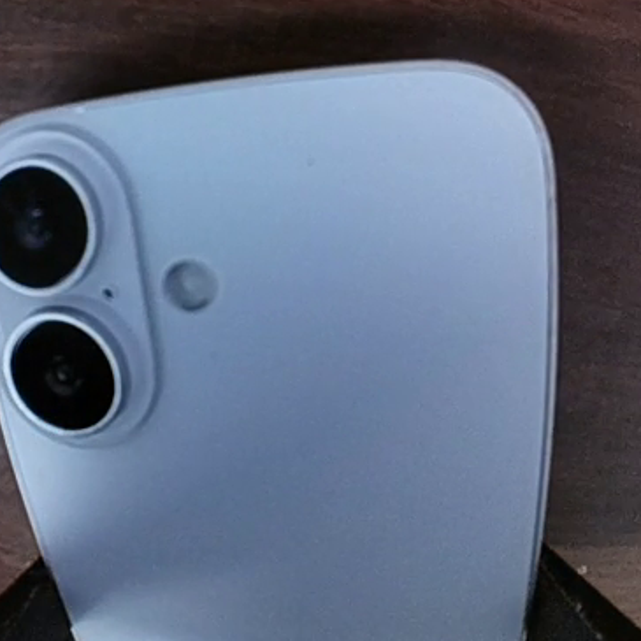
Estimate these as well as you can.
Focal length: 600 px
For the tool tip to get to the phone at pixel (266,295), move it 0.2 inches to the left, 2.3 inches up and 0.2 inches back.
